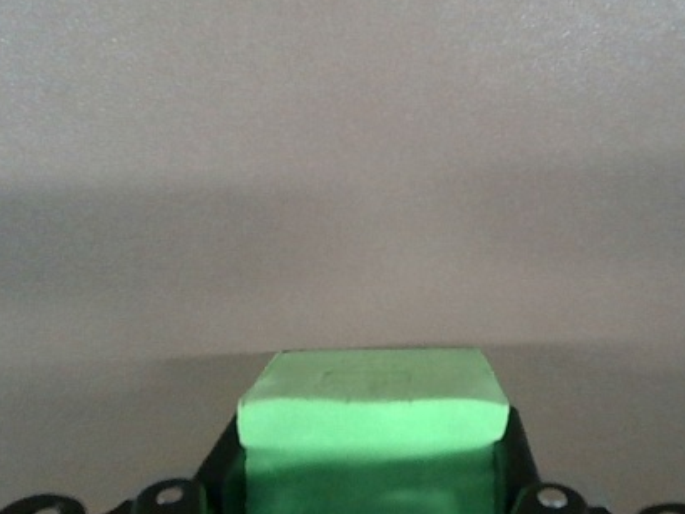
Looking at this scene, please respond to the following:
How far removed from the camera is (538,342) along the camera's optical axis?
0.187 m

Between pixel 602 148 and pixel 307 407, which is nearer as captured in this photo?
pixel 307 407

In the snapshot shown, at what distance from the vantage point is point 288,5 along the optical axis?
0.561 feet

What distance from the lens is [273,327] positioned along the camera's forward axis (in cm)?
19.0

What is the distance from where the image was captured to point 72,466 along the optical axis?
0.201 meters

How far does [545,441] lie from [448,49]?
0.388ft

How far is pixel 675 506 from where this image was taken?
0.106 metres

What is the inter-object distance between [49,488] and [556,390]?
0.151 metres

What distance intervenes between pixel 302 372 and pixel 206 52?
88 millimetres

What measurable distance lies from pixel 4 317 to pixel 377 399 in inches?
4.62

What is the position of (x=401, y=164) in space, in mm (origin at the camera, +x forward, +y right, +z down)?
(178, 16, -26)

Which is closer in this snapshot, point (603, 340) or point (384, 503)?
point (384, 503)

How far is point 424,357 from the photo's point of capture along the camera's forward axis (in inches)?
6.87

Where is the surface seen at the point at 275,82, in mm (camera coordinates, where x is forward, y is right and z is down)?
(175, -18, -47)

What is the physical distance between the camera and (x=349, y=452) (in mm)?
132

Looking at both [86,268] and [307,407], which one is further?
[86,268]

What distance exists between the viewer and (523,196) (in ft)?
0.584

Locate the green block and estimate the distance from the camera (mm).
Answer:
(372, 451), 131 mm
